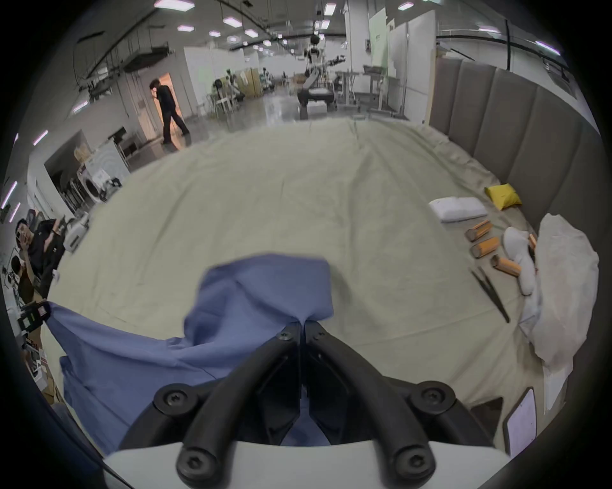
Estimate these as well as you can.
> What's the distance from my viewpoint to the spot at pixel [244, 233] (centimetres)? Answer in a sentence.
The spot at pixel [244, 233] lies at roughly 27.1cm from the camera.
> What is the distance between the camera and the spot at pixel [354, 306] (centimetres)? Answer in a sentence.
In this image, the depth of the spot at pixel [354, 306] is roughly 19.0cm.
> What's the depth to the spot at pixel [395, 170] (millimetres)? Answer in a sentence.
Along the camera's viewing axis, the spot at pixel [395, 170] is 339mm out.
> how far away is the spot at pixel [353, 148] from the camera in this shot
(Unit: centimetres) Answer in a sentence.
The spot at pixel [353, 148] has a depth from the camera of 41.9cm.
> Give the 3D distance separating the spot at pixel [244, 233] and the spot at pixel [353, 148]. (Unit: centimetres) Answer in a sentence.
The spot at pixel [244, 233] and the spot at pixel [353, 148] sit about 35.1cm from each other.
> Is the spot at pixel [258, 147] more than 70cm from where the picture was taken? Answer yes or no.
no
